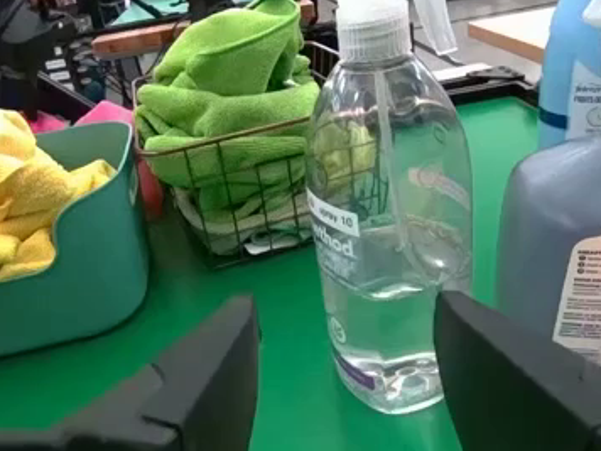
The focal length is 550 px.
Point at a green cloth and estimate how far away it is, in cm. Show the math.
Position in the image: (235, 85)
Opposite edges: (204, 20), (260, 208)
Span in the image = √((260 − 204)² + (208 − 20)²) = 196 px
Actual span ≈ 15.5 cm
Distance from the camera = focal length × actual span ÷ span in the image = 550 × 15.5 ÷ 196 = 43.5 cm
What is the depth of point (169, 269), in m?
0.497
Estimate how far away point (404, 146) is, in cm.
24.6
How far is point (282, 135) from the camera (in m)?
0.416
